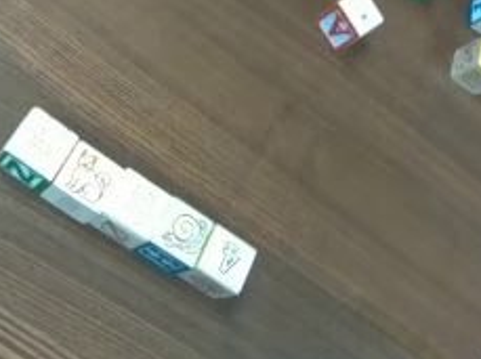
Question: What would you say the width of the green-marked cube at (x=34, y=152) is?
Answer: About 2.8 cm

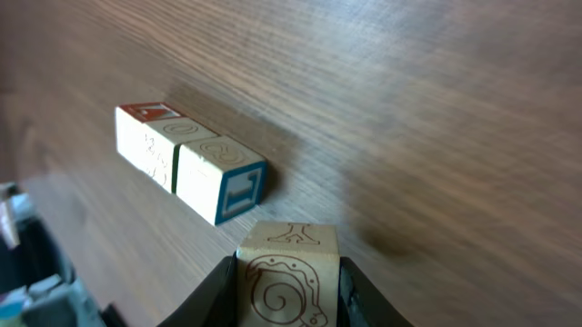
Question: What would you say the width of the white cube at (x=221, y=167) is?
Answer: About 4.2 cm

